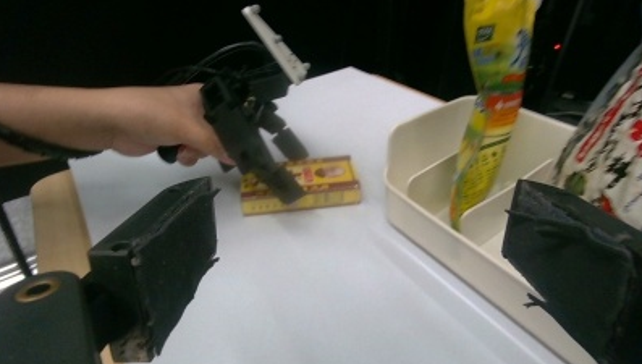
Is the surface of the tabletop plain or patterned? Plain
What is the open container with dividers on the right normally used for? It is normally used for holding and sorting items in separate compartments.
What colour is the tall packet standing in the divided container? The tall packet is mostly yellow.
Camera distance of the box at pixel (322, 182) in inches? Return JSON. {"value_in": 14.2}
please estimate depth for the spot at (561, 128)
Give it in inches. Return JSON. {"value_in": 11.7}
